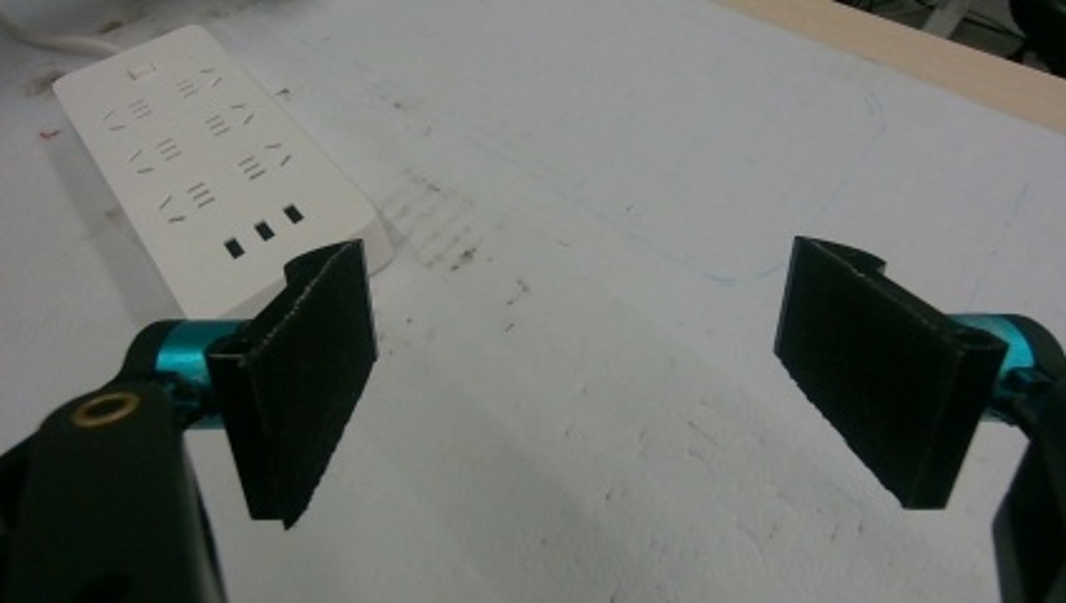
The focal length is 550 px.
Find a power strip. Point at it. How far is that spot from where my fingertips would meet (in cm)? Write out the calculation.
Where the fingertips would meet: pixel (575, 332), depth ≈ 11.2 cm
Power strip: pixel (235, 194), depth ≈ 24.6 cm
Ahead = object depth − fingertip depth = 24.6 − 11.2 = 13.4 cm
Right of the fingertips ≈ -14.3 cm
Down from the fingertips ≈ -5.5 cm
Total distance = √(ahead² + right² + down²) = √(13.4² + (-14.3)² + (-5.5)²) = 20.4 cm
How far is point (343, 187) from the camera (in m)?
0.245
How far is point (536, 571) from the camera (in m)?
0.184
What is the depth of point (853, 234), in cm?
25.5
